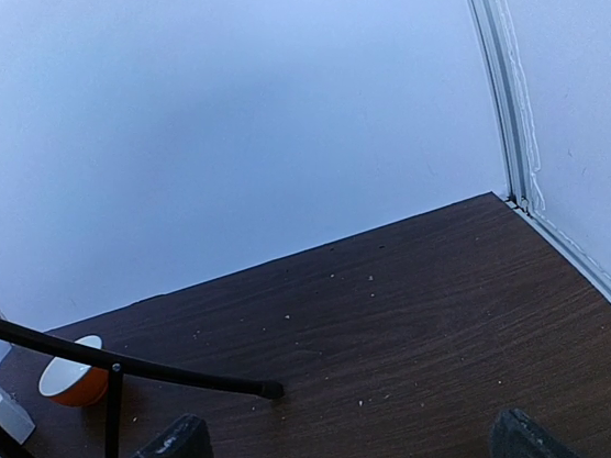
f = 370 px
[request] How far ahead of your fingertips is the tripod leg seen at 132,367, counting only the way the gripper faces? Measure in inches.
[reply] 4.2
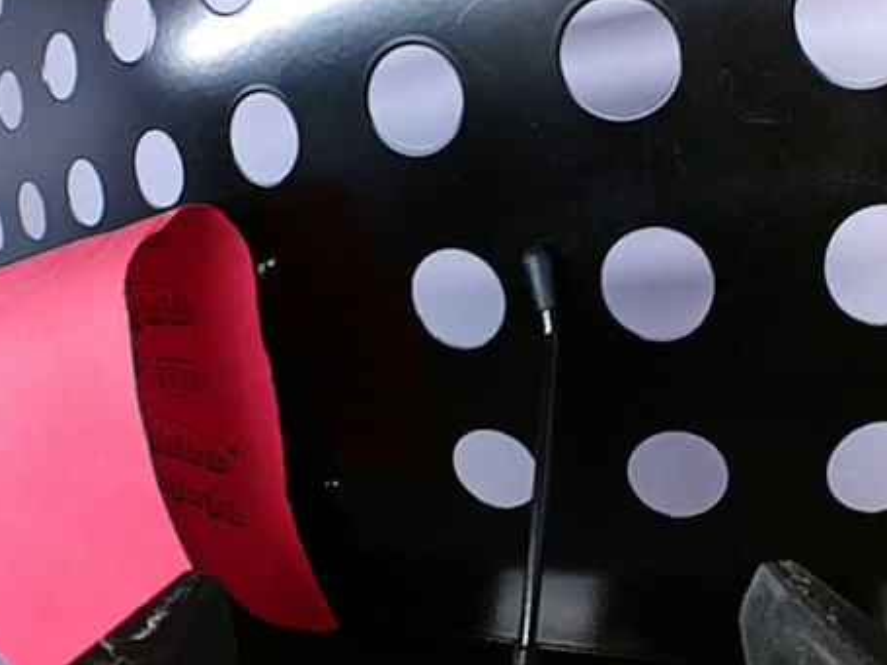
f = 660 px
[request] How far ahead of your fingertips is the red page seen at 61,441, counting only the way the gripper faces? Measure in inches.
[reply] 1.7
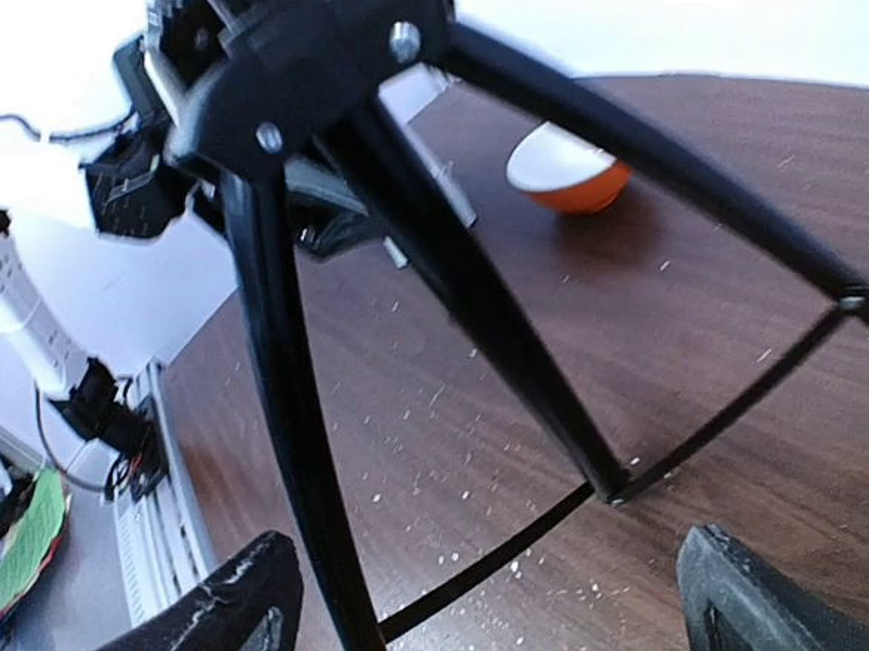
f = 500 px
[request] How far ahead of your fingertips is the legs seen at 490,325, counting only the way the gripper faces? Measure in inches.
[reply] 2.6
